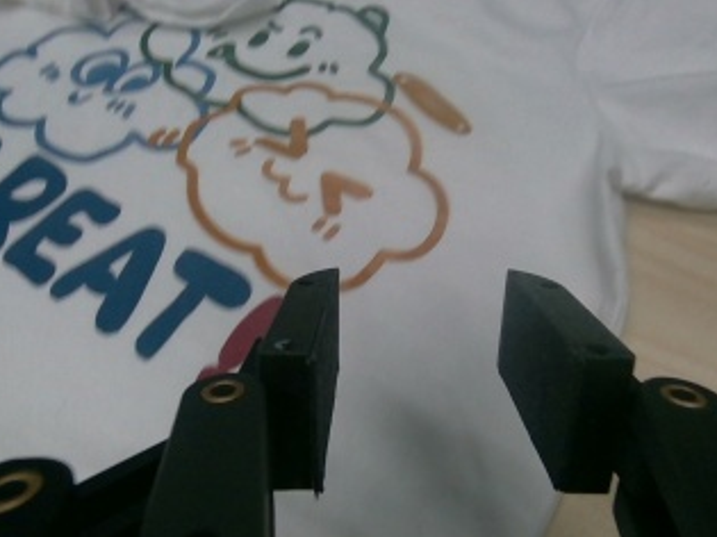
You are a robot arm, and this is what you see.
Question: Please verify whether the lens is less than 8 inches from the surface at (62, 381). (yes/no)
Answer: yes

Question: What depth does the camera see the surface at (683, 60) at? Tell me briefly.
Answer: The depth of the surface at (683, 60) is 8 inches.

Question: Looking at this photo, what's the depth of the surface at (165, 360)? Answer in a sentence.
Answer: The camera's distance to the surface at (165, 360) comes out to 6 inches.

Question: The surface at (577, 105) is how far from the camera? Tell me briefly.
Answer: The scene depth at the surface at (577, 105) is 7 inches.

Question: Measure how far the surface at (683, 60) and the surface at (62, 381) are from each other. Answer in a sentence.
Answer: A straight line from the surface at (683, 60) to the surface at (62, 381) would be 10 inches long.

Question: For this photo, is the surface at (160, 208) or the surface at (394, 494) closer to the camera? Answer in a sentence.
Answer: Measured from the camera, the closer of the surface at (160, 208) and the surface at (394, 494) is the surface at (394, 494).

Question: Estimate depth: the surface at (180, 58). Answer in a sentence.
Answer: Judging by eye, the surface at (180, 58) is 9 inches from the camera.

